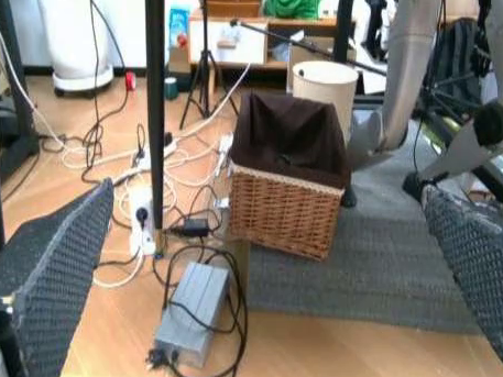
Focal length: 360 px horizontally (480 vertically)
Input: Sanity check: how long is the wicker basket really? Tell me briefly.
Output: 29.4 centimeters or so.
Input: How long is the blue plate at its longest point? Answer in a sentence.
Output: I can't tell, because I don't see any blue plate.
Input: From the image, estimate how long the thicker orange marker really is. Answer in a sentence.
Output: I can't find the thicker orange marker in this picture.
